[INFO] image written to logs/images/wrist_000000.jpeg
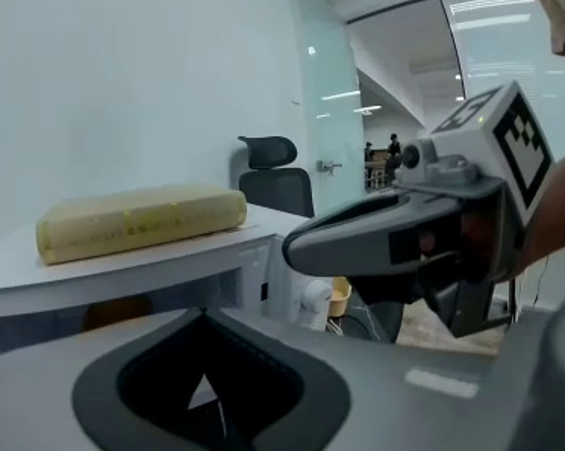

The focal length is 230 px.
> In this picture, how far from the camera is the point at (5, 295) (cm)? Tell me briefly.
That's 9.1 cm.
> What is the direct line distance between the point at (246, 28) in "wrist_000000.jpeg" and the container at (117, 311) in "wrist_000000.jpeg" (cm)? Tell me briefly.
I get 132.8 cm.
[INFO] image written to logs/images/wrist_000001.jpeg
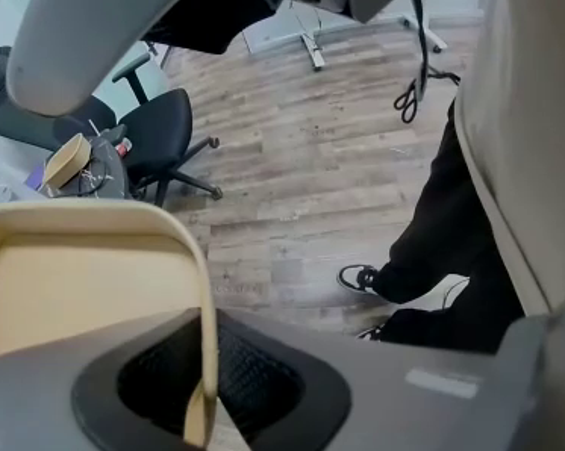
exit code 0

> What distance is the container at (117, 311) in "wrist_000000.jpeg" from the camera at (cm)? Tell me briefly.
Approximately 31.2 cm.
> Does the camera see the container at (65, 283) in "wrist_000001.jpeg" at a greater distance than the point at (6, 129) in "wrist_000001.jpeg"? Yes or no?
no
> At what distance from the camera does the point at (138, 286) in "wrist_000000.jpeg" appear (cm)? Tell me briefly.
Depth: 17.3 cm.
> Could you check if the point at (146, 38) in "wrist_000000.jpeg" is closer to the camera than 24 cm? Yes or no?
no
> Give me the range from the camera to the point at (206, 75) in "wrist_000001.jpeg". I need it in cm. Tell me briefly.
Estimated at 169.4 cm.
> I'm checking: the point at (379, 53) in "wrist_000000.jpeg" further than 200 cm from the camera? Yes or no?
yes
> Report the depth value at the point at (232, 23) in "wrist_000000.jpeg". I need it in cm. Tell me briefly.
Approximately 85.8 cm.
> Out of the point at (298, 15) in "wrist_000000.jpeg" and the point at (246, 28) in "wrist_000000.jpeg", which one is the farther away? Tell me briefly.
My answer is the point at (298, 15) in "wrist_000000.jpeg".
